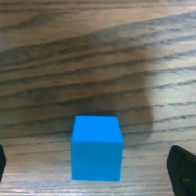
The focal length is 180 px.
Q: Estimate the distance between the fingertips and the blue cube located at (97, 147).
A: approx 1.9 cm
